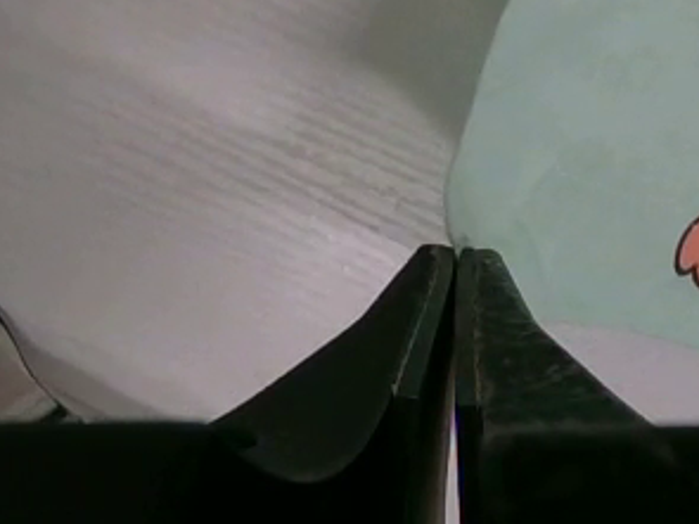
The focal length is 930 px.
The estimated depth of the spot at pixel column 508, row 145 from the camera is 187 mm.
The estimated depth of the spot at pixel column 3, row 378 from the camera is 197 mm.
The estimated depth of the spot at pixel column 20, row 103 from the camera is 166 mm.
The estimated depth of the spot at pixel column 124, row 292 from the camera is 191 mm.
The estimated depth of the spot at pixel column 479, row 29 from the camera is 171 mm.
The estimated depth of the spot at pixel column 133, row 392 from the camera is 205 mm.
